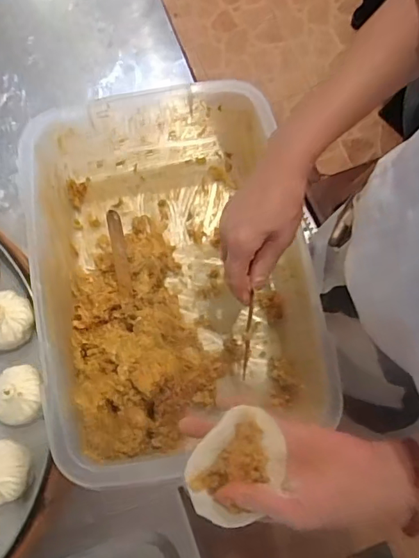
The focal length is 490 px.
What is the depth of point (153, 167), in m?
0.50
